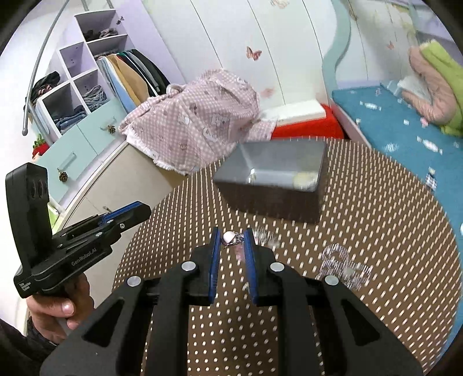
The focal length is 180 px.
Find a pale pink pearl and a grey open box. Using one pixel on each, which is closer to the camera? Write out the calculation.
Pale pink pearl: pixel (229, 238), depth ≈ 12.4 cm
Grey open box: pixel (277, 173), depth ≈ 30.0 cm
Depths: 12.4 < 30.0
Answer: pale pink pearl
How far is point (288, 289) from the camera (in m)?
0.063
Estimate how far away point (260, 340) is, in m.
0.133
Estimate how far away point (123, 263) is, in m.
0.289
